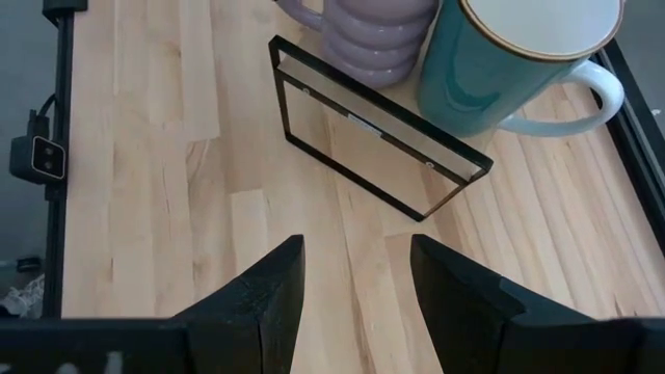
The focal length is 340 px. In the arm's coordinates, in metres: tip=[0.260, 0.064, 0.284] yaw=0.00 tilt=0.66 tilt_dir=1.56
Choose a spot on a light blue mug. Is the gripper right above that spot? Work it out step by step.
Light blue mug: at (511, 46)
Going straight down, the gripper lands at: (336, 281)
Gap right in the picture ~ 0.088 m
Gap up in the picture ~ 0.113 m
Picture right, in the arm's axes = (cos(yaw), sin(yaw)) = (cos(0.00), sin(0.00)) = (1.000, 0.000)
Picture up, in the arm's axes = (-sin(yaw), cos(yaw)) = (0.000, 1.000)
Move = gap right * picture right + gap up * picture up = 0.088 * (1.000, 0.000) + 0.113 * (0.000, 1.000) = (0.088, 0.113) m
New position = tip + move = (0.260, 0.064) + (0.088, 0.113) = (0.348, 0.177) m
Length of the move = sqrt(0.088**2 + 0.113**2) = 0.143 m
Lined up (within 0.02 m)? 0.143 >= 0.02, so no
